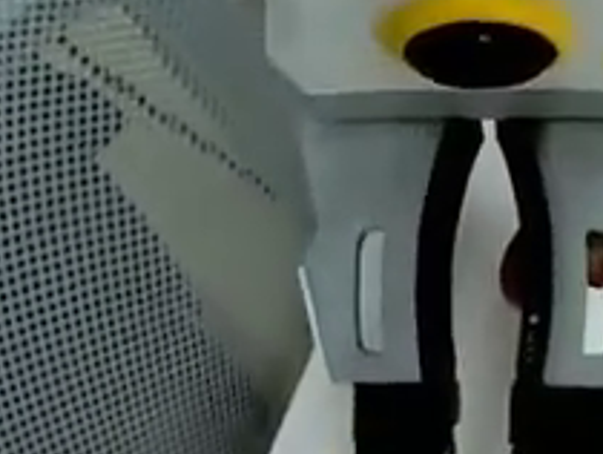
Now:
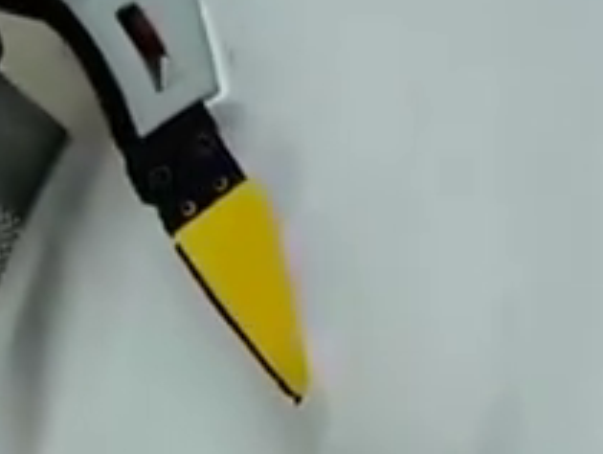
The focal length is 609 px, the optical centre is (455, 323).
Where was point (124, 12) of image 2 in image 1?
moved
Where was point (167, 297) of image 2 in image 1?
hidden
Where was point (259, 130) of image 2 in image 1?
hidden
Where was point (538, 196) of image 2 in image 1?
out of view
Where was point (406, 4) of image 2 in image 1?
out of view
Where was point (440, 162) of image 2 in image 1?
out of view
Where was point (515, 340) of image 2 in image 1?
out of view
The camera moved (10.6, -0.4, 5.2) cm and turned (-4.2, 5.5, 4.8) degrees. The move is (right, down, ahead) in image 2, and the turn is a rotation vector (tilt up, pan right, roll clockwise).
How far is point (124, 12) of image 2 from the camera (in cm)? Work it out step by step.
In image 1: it moved, so can't triangulate
Depth ≈ 11.3 cm
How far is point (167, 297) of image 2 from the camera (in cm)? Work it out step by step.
In image 1: hidden, so can't triangulate
Depth ≈ 19.1 cm
